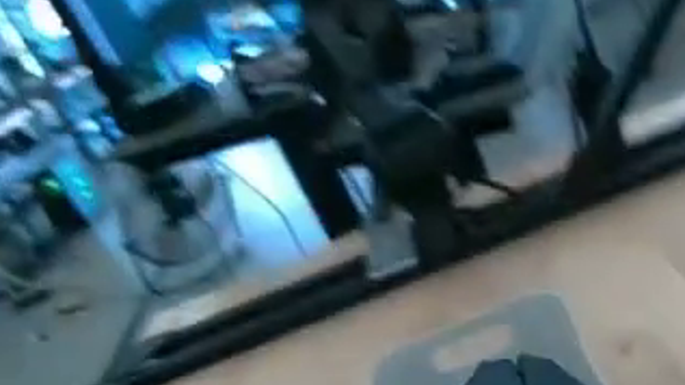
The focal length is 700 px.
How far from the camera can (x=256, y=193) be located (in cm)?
350.5

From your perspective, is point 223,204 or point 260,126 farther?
point 223,204

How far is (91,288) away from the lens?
12.291ft

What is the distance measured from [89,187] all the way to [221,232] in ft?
5.279

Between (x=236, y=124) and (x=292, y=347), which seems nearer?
(x=292, y=347)

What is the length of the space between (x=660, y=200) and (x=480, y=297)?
19.8 centimetres

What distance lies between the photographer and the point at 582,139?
721 mm

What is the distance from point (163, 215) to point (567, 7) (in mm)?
2556

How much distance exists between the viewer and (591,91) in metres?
0.729

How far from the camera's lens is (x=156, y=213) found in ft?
11.095

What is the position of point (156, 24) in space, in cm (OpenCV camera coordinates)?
(-30.4, -27.7, 125.5)

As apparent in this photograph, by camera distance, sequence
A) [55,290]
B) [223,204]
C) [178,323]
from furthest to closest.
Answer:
[55,290], [223,204], [178,323]

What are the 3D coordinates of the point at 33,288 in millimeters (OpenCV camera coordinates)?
(-1674, 539, 4075)

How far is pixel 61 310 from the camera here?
3.686 meters

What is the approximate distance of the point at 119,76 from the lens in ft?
3.932

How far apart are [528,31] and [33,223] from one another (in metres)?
3.970

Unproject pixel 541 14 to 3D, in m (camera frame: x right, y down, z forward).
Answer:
(0.318, -0.284, 1.108)

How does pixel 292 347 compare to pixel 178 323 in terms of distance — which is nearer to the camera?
pixel 292 347

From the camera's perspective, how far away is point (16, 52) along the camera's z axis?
15.833 feet

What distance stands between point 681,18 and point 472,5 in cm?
25.5

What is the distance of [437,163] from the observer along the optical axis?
671 mm

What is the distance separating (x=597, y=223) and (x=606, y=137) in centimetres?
8.5

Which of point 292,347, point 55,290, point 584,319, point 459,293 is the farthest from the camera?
point 55,290
